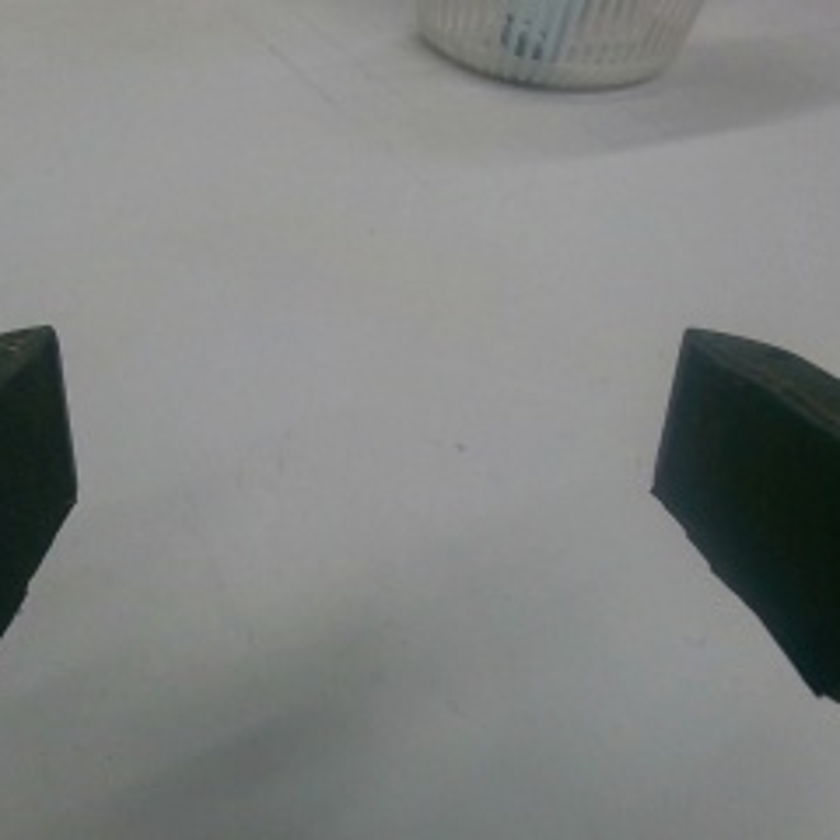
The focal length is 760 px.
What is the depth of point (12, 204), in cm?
22.1
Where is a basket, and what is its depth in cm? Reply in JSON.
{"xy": [558, 40], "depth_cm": 30.1}
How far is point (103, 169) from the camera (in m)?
0.240
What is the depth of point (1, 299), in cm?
19.1
